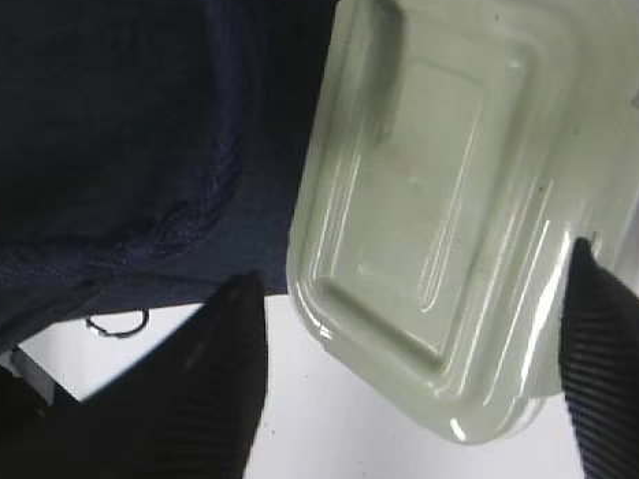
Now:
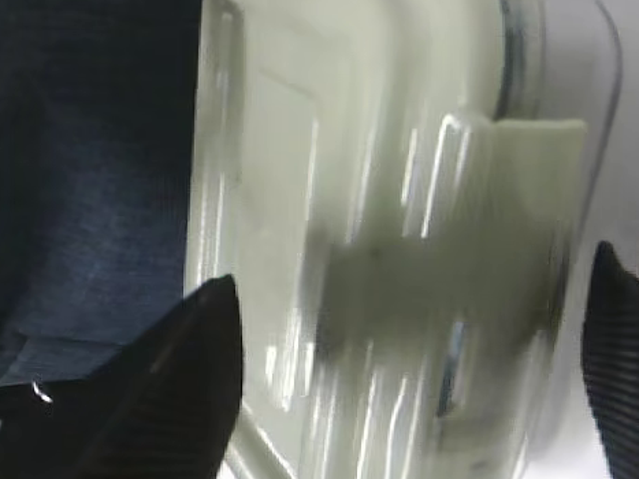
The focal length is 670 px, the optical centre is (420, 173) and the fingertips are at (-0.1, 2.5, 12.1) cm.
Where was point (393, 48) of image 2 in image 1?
[573, 61]
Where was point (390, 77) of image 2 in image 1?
[568, 79]
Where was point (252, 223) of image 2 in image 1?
[397, 172]
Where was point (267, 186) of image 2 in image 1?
[417, 146]
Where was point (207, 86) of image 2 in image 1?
[350, 65]
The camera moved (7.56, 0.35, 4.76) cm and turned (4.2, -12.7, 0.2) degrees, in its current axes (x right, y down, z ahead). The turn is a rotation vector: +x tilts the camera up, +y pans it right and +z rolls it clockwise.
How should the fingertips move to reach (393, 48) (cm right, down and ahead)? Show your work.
Same point in image 1: (573, 61)
Lens distortion: small
Without the rotation = (573, 61) rotated by (-4.2, 12.7, -0.2) degrees = (738, 103)
Parallax in x = 738 - 393 = 345 px
Pixels from centre = 738 - 420 = 318 px
Depth = (focal length · move right - pixels from centre · move ahead) / parallax = (670 · 7.56 - 318 · 4.76) / 345 = (5065.2 - 1513.68) / 345 = 3551.52 / 345 = 10.3 cm
Right of the camera = (x - centre x) · depth / focal length = (393 - 420) · 10.3 / 670 = -0.4 cm
Down from the camera = (y - centre y) · depth / focal length = (48 - 173) · 10.3 / 670 = -1.9 cm
From the fingertips = (right, down, depth) - fingertips = (-0.4, -1.9, 10.3) - (-0.1, 2.5, 12.1) = (-0.3, -4.4, -1.8) cm
If I closed now, would that point be between the fingertips? no
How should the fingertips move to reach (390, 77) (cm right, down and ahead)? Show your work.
Same point in image 1: (568, 79)
Lens distortion: small
Without the rotation = (568, 79) rotated by (-4.2, 12.7, -0.2) degrees = (732, 123)
Parallax in x = 732 - 390 = 342 px
Pixels from centre = 732 - 420 = 312 px
Depth = (focal length · move right - pixels from centre · move ahead) / parallax = (670 · 7.56 - 312 · 4.76) / 342 = (5065.2 - 1485.12) / 342 = 3580.08 / 342 = 10.5 cm
Right of the camera = (x - centre x) · depth / focal length = (390 - 420) · 10.5 / 670 = -0.5 cm
Down from the camera = (y - centre y) · depth / focal length = (77 - 173) · 10.5 / 670 = -1.5 cm
From the fingertips = (right, down, depth) - fingertips = (-0.5, -1.5, 10.5) - (-0.1, 2.5, 12.1) = (-0.4, -4.0, -1.6) cm
If I closed now, would that point be between the fingertips? no
